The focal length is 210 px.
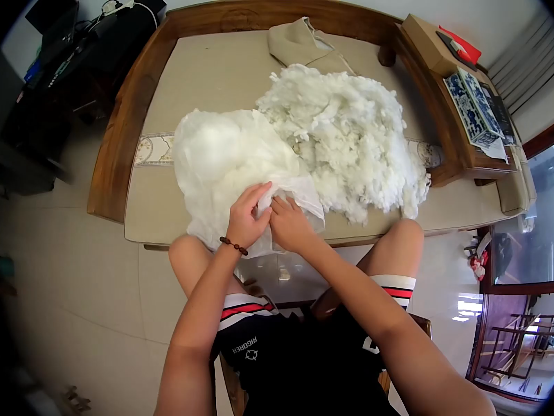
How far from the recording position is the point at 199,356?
0.950 feet

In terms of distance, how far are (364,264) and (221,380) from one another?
0.604 meters

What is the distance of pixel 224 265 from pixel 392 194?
1.387 ft

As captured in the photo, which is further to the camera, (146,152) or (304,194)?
(146,152)

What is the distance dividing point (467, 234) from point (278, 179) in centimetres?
153.5

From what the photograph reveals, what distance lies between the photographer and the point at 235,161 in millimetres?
517

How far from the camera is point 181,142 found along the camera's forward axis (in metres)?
0.480

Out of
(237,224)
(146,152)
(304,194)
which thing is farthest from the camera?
(146,152)

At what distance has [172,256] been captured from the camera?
0.446 meters

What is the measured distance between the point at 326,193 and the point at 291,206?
0.297 feet

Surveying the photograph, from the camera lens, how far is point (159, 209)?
1.863 ft

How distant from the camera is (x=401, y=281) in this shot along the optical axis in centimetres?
43.5

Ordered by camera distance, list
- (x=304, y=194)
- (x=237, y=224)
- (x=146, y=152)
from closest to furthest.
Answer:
(x=237, y=224), (x=304, y=194), (x=146, y=152)

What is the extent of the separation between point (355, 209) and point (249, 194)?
0.907 feet

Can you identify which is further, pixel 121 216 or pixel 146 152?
pixel 146 152

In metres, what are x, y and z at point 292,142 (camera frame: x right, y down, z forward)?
(0.044, -0.190, 0.600)

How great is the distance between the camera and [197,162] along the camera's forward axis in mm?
476

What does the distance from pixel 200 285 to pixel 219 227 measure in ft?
0.604

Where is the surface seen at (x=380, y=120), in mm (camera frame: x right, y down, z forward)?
(266, -225, 469)

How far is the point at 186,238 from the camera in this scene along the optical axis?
461 mm

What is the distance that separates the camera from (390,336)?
0.264 m

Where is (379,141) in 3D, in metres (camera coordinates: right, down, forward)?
(0.250, -0.162, 0.463)
